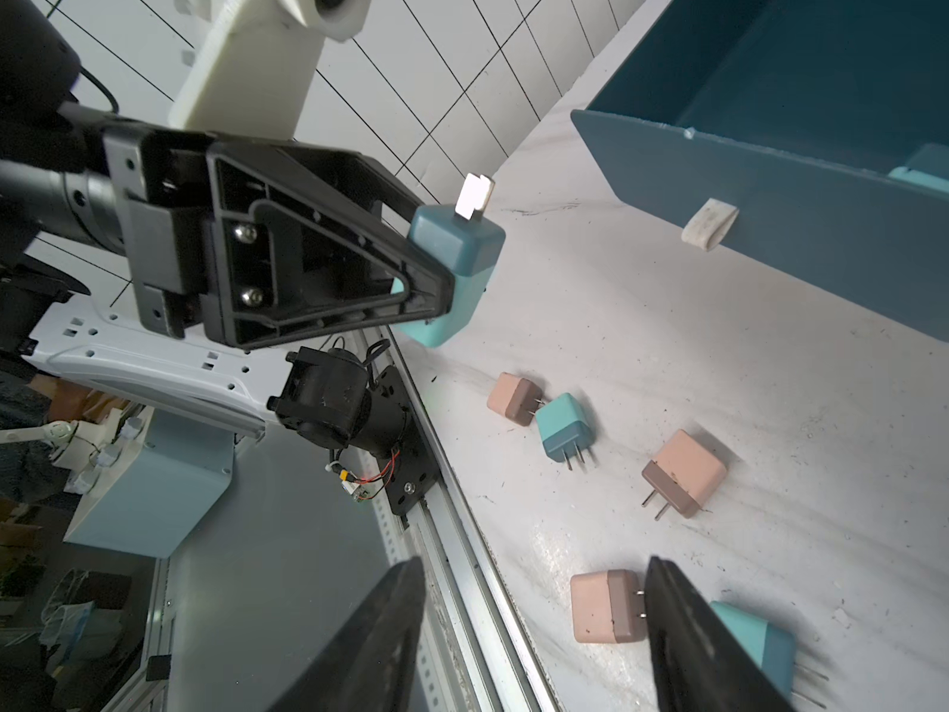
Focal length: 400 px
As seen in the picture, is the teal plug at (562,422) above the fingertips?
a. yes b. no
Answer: a. yes
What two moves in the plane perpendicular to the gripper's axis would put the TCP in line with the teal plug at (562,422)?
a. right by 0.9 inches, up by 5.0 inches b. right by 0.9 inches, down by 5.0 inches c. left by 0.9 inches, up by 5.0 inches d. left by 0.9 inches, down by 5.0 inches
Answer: b. right by 0.9 inches, down by 5.0 inches
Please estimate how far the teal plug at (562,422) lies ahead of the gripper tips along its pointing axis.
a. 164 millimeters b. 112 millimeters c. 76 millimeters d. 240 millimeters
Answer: d. 240 millimeters
